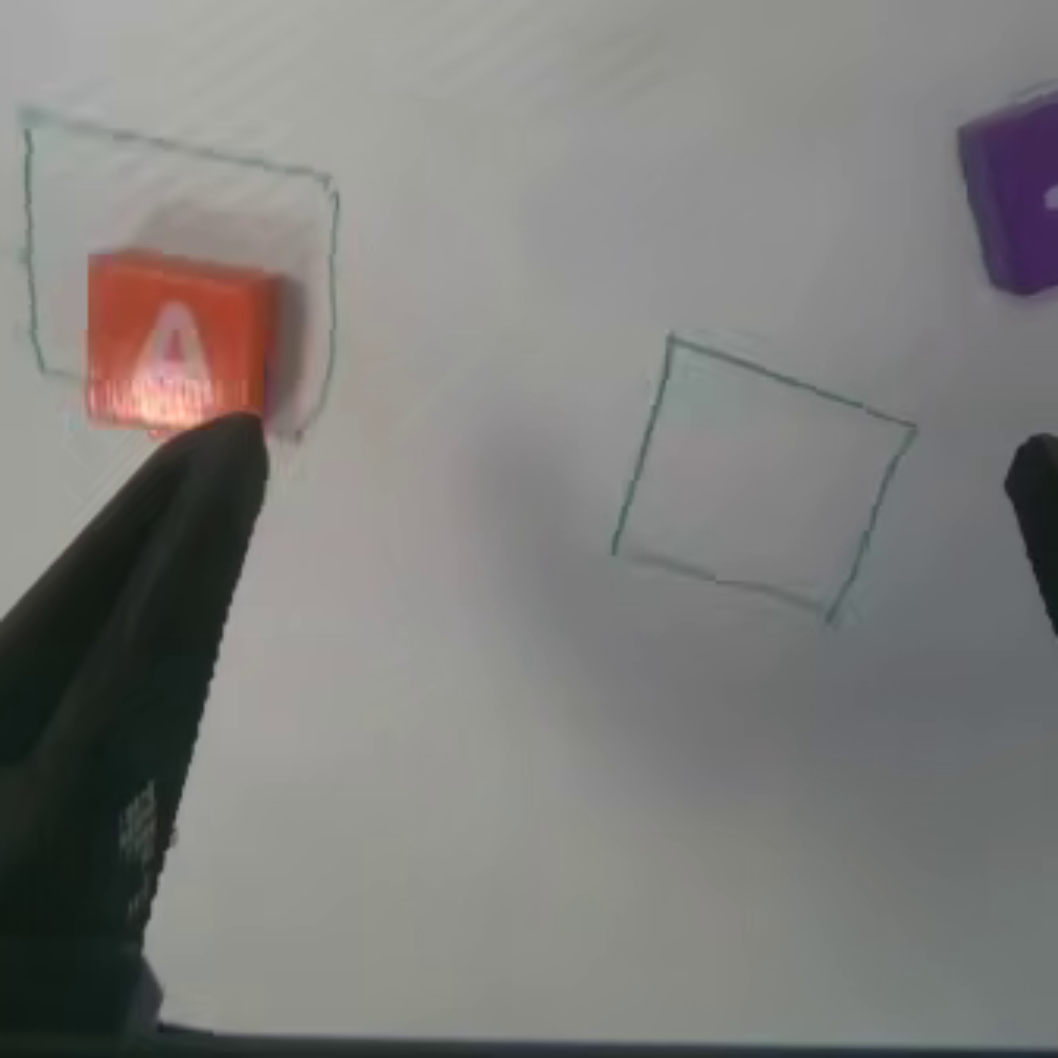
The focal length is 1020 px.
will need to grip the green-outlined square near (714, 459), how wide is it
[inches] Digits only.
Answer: 2.0
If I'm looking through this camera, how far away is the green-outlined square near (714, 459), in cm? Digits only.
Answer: 20.1
